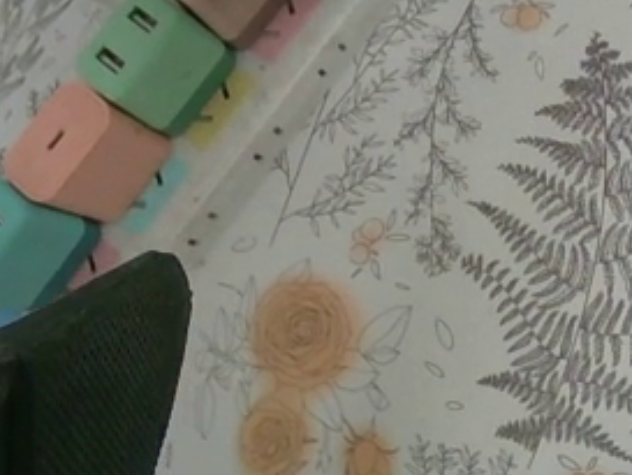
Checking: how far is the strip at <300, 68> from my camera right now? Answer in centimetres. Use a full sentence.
Seen from the camera, the strip at <300, 68> lies at a depth of 35.7 cm.

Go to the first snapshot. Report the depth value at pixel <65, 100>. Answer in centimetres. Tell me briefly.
Along the camera's viewing axis, pixel <65, 100> is 33.4 cm out.

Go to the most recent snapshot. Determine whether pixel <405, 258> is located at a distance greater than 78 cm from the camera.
no

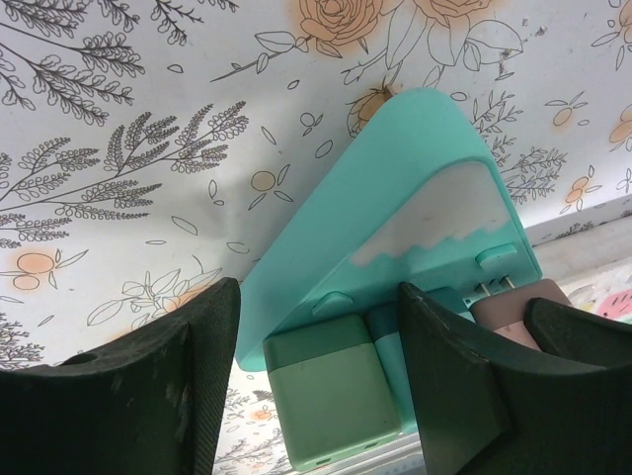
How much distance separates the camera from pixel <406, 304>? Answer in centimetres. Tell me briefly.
Along the camera's viewing axis, pixel <406, 304> is 12.5 cm out.

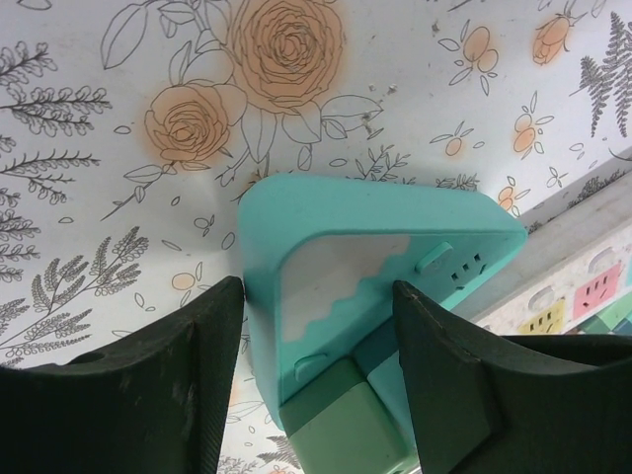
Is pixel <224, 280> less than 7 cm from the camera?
no

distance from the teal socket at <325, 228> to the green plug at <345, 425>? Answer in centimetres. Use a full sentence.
The distance from the teal socket at <325, 228> to the green plug at <345, 425> is 8.4 cm.

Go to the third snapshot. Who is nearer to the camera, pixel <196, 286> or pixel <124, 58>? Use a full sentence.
Between pixel <196, 286> and pixel <124, 58>, the lens is nearest to pixel <124, 58>.

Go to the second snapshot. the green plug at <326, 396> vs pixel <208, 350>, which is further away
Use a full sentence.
In terms of distance to the camera, between the green plug at <326, 396> and pixel <208, 350> the larger belongs to the green plug at <326, 396>.

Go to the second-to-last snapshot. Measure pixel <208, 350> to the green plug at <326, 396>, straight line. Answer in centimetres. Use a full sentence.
The vector from pixel <208, 350> to the green plug at <326, 396> has a length of 4.8 cm.

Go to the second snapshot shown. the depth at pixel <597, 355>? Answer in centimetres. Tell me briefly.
From the lens, pixel <597, 355> is about 13.4 cm away.

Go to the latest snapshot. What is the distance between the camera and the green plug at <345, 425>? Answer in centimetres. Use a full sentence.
Looking through the camera, the green plug at <345, 425> is about 15.0 cm away.

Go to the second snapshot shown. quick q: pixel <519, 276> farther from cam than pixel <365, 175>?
yes

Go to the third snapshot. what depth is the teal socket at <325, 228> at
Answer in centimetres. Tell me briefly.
The depth of the teal socket at <325, 228> is 11.5 cm.

